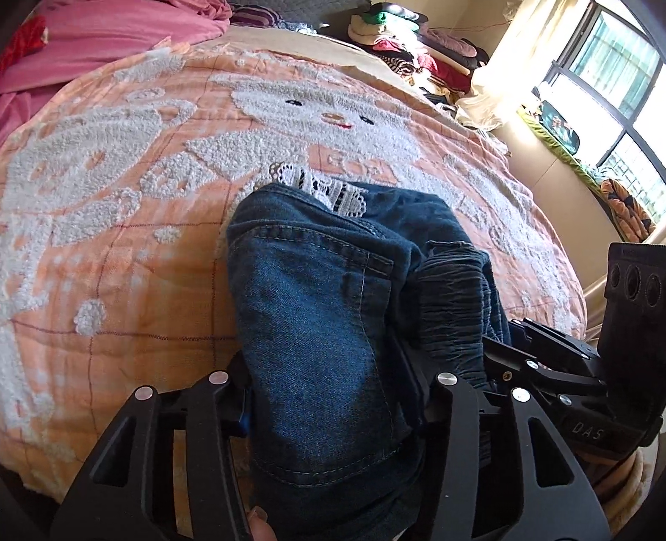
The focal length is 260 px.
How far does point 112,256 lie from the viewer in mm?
120

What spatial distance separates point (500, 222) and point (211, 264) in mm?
361

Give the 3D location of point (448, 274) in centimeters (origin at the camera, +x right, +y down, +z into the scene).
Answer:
(5.5, 0.2, 11.6)

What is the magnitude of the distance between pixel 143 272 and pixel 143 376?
0.197ft

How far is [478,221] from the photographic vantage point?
283mm

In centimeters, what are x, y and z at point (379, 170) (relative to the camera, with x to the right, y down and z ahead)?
(5.2, -11.1, 27.3)

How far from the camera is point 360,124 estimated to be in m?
0.328

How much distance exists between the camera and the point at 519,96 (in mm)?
1167

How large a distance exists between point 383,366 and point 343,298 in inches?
1.27

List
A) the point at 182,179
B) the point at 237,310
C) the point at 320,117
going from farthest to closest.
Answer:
the point at 320,117, the point at 182,179, the point at 237,310

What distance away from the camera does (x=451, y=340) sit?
10.6 cm

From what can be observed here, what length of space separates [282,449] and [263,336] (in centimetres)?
3.9

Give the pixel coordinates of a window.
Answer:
(619, 81)

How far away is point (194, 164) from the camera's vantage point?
18.5 centimetres

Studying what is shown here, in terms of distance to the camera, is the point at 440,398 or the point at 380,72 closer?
the point at 440,398

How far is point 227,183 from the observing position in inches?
7.35

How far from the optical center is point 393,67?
4.018 feet

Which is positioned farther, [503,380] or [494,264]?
[494,264]
